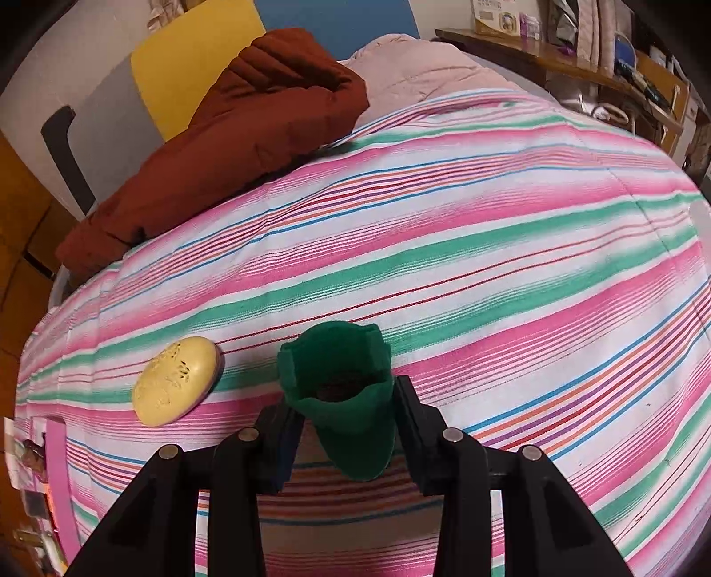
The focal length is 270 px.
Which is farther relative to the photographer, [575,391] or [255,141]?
[255,141]

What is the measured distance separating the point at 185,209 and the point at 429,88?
0.328 m

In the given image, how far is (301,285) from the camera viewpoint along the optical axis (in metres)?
0.163

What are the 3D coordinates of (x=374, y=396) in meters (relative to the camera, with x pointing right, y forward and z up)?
(0.009, 0.093, -0.031)

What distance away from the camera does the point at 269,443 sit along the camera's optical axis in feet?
0.253

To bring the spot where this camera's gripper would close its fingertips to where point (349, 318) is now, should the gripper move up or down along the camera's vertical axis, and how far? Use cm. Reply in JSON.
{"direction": "up", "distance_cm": 3.2}

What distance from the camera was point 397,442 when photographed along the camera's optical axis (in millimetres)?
113

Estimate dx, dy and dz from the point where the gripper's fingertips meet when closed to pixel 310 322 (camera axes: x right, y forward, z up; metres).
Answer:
(-0.023, 0.022, 0.029)

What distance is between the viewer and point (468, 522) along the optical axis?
0.143ft

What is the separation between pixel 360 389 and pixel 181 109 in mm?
811

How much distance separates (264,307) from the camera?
0.531 ft

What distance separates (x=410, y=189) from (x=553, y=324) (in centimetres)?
12.9

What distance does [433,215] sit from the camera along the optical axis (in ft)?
0.535

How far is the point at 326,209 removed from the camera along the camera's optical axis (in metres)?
0.184

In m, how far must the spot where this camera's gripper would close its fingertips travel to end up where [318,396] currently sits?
0.018

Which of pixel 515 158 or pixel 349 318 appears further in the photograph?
pixel 515 158

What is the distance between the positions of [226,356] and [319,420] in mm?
87

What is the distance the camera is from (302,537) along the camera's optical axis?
0.098 m

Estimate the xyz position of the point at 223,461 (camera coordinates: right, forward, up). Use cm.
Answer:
(-3.6, 6.4, -4.4)

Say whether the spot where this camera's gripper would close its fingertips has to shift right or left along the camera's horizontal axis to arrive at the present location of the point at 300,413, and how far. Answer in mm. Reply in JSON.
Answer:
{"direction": "left", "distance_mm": 19}

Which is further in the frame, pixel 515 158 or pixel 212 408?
pixel 515 158

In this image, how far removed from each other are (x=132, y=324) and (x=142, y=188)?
0.506 ft

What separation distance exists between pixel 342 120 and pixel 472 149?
110 millimetres

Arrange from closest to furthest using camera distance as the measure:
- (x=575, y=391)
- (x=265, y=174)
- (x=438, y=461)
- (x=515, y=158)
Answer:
(x=438, y=461) → (x=575, y=391) → (x=515, y=158) → (x=265, y=174)

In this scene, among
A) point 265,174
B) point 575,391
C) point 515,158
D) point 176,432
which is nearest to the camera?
point 575,391

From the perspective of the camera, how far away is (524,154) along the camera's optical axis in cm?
17.1

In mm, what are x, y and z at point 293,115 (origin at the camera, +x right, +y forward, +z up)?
(-43, 168, 149)
